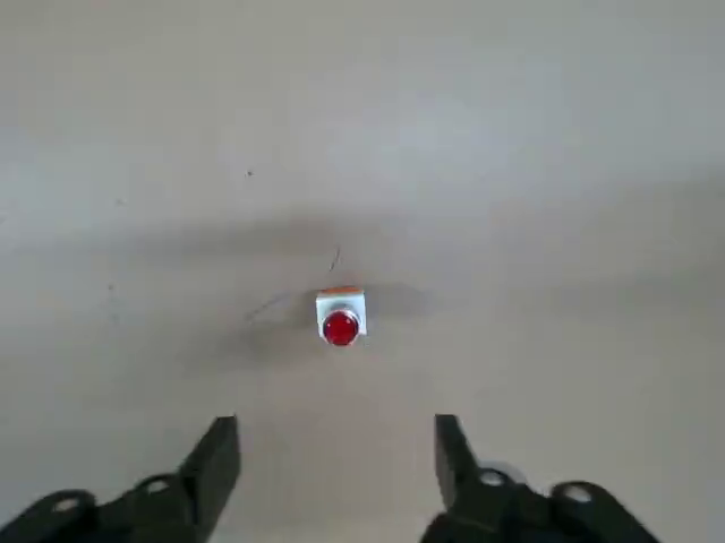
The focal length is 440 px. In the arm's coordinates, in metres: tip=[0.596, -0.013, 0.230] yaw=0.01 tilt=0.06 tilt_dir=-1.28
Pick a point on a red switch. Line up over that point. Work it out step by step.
Red switch: at (342, 327)
Where the gripper would land: (348, 312)
Gap right in the picture ≈ -0.004 m
Gap up in the picture ≈ -0.009 m
Picture right, in the arm's axes = (cos(yaw), sin(yaw)) = (cos(0.01), sin(0.01)) = (1.000, 0.010)
Picture up, in the arm's axes = (-sin(yaw), cos(yaw)) = (-0.010, 1.000)
Move = gap right × picture right + gap up × picture up = -0.004 × (1.000, 0.010) + (-0.009) × (-0.010, 1.000) = (-0.004, -0.009) m
New position = tip + move = (0.596, -0.013) + (-0.004, -0.009) = (0.592, -0.022) m
Length of the move = √((-0.004)² + (-0.009)²) = 0.010 m
Lined up before moving (within 0.02 m)? 0.010 < 0.02, so yes
